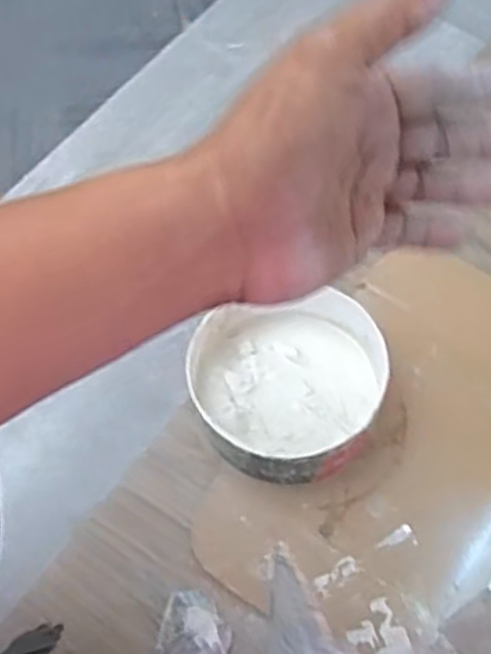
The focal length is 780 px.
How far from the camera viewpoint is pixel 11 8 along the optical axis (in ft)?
3.309

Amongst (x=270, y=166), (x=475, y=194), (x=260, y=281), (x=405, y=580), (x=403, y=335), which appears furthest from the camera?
(x=403, y=335)

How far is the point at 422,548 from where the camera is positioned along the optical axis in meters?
0.670

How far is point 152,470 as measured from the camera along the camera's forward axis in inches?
28.58

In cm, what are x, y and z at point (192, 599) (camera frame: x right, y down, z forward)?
(-4.5, 23.4, 65.5)

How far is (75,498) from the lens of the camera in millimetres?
711

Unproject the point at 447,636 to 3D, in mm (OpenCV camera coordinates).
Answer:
(173, 266, 633)

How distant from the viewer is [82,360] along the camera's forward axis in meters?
0.313

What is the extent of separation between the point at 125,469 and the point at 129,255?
18.62 inches

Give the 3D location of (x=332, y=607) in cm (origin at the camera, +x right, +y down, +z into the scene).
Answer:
(7.5, 24.5, 65.4)

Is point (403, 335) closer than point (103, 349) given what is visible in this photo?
No

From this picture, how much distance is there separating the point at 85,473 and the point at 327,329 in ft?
0.865

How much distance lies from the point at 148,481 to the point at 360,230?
0.440 m

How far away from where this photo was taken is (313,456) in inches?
25.44

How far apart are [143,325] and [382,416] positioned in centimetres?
46.2

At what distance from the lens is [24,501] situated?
27.88 inches

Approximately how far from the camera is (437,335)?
30.35 inches

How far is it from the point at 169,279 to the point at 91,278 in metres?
0.027

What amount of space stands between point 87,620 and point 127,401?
20.6cm

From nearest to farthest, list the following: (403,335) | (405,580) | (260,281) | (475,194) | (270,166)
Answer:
(270,166)
(260,281)
(475,194)
(405,580)
(403,335)

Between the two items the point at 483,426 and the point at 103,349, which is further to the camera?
the point at 483,426

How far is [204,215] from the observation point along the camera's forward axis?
0.286 m

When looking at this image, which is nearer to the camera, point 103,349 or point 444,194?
point 103,349
